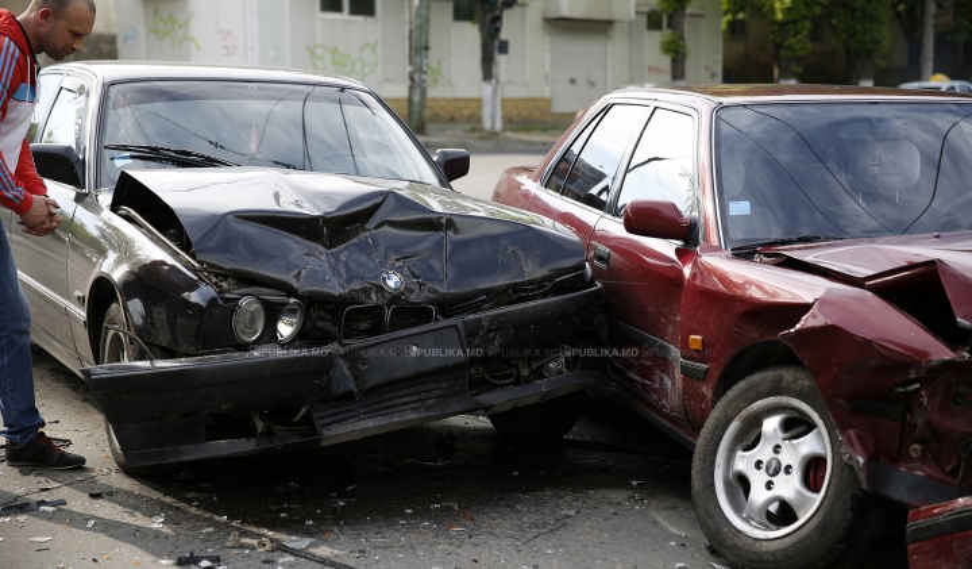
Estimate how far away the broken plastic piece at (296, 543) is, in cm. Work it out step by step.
Opposite edges: (283, 542), (310, 544)
Real span ≈ 9.4 cm
Span in the image = sqrt((310 - 283)^2 + (544 - 542)^2) = 27 px
Focal length ≈ 1060 px
Distance = focal length * real span / span in the image = 1060 * 9.4 / 27 = 369.0 cm
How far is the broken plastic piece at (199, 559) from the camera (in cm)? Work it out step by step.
Opposite edges: (175, 559), (220, 558)
Real span ≈ 14.9 cm
Span in the image = sqrt((220 - 175)^2 + (559 - 558)^2) = 45 px
Distance = focal length * real span / span in the image = 1060 * 14.9 / 45 = 351.0 cm
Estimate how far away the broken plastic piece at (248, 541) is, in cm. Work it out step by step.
Opposite edges: (228, 538), (276, 545)
Real span ≈ 16.6 cm
Span in the image = sqrt((276 - 228)^2 + (545 - 538)^2) = 49 px
Distance = focal length * real span / span in the image = 1060 * 16.6 / 49 = 359.1 cm
